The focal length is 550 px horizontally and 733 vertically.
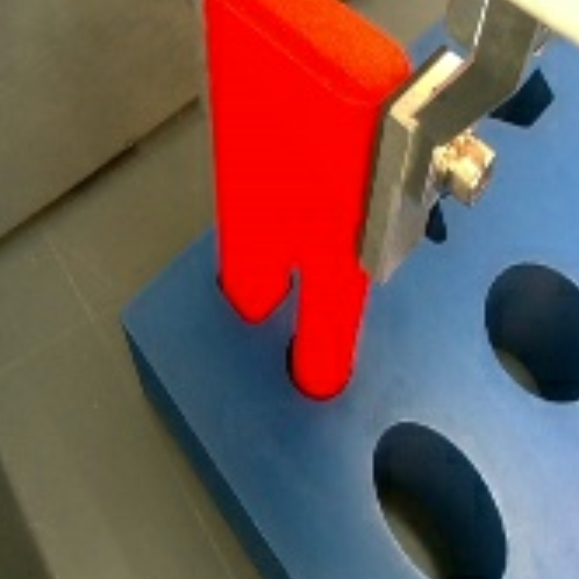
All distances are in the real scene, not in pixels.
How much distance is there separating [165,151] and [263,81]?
0.170 m

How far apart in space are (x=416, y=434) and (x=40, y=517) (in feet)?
0.478

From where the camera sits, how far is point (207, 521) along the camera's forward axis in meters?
0.213

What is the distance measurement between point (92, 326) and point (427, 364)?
0.148 meters

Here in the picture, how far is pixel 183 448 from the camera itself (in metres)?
0.215

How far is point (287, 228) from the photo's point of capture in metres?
0.154

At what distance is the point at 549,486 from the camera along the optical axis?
6.87 inches

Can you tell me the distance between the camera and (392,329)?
0.195 metres

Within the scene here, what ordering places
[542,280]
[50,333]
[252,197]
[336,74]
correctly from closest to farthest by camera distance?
[336,74], [252,197], [542,280], [50,333]

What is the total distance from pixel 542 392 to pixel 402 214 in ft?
0.485

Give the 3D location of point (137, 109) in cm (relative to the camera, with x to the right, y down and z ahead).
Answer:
(-8.0, -7.1, 28.3)

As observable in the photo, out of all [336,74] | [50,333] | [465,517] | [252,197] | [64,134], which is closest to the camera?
[336,74]

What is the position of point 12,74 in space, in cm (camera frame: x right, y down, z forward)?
(-13.1, -7.6, 25.0)

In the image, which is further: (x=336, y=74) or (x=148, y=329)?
(x=148, y=329)

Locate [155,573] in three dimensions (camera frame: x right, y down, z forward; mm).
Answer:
(-50, 80, 204)

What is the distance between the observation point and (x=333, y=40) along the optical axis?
12.3 cm

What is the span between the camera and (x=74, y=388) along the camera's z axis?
9.17 inches

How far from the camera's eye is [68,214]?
0.889ft

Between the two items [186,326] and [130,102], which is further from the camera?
[130,102]

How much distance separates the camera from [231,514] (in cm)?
19.3

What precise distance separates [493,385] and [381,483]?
5.3 cm

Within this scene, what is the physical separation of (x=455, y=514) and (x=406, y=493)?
0.081ft

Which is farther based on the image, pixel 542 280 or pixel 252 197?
pixel 542 280
